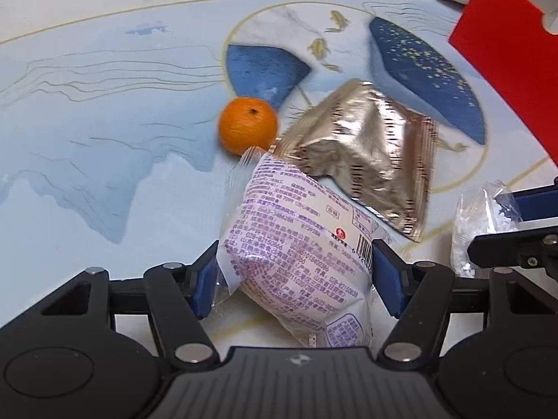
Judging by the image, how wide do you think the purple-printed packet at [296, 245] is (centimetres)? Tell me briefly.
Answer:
Best guess: 6.5 cm.
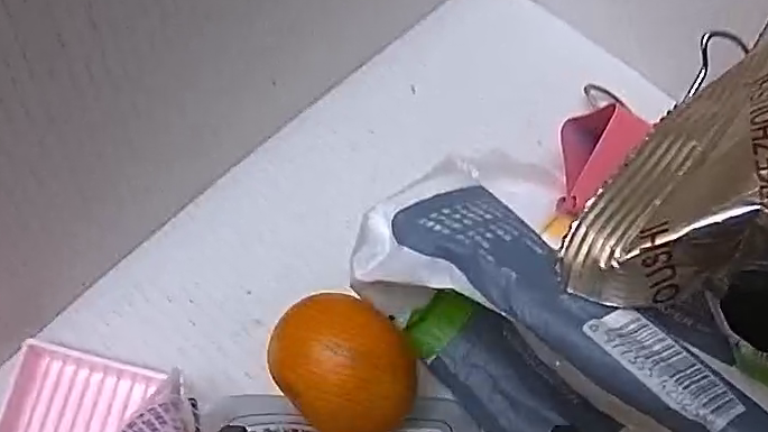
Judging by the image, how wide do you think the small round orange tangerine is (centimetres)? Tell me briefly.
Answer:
Best guess: 3.6 cm.
